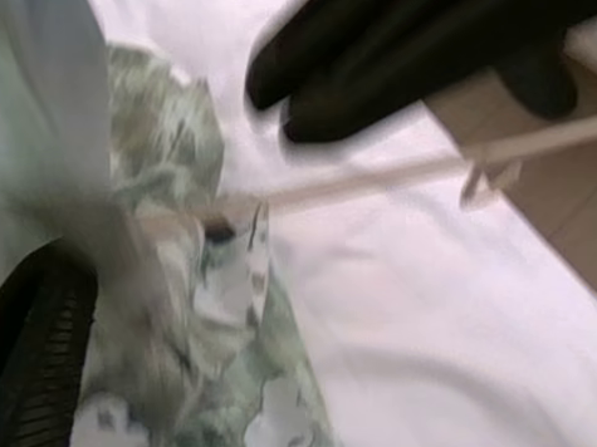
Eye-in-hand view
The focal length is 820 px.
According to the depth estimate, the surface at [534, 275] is 57 centimetres from the camera.
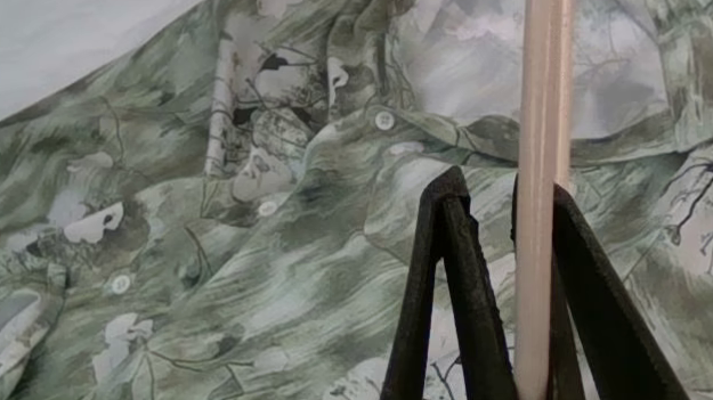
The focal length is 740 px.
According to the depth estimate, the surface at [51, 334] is 45 centimetres from the camera.
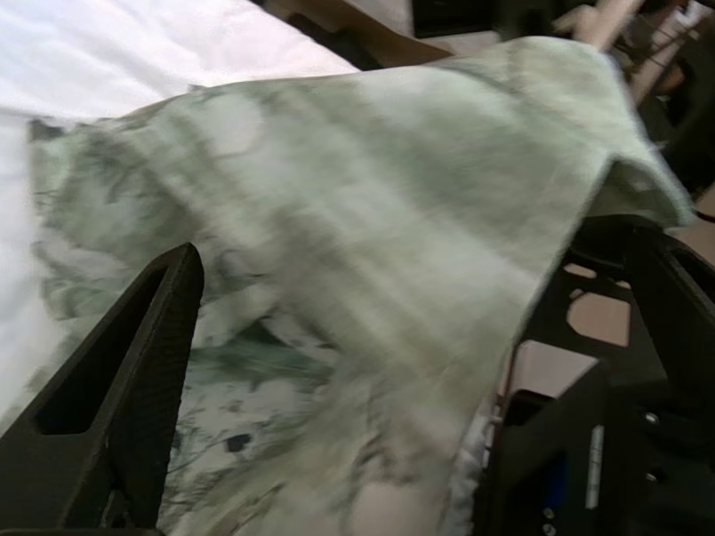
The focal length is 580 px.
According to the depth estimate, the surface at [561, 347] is 52 centimetres from the camera.
